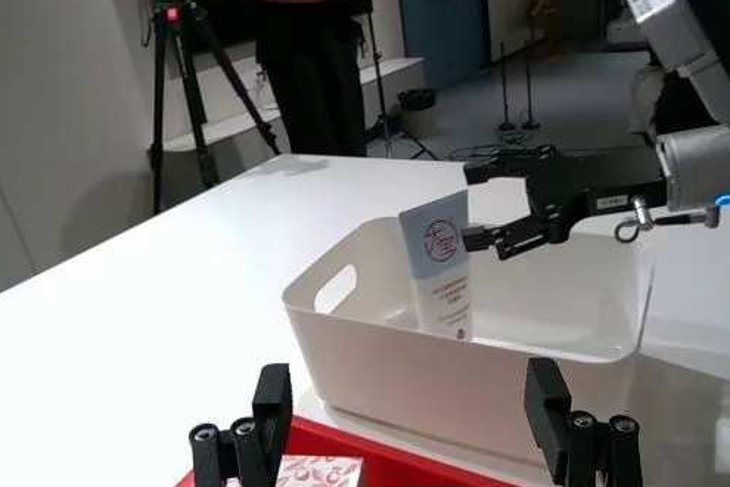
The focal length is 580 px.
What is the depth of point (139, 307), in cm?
77.4
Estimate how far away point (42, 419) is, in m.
0.59
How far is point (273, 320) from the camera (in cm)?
70.5
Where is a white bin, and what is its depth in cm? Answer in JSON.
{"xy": [569, 303], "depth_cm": 59.5}
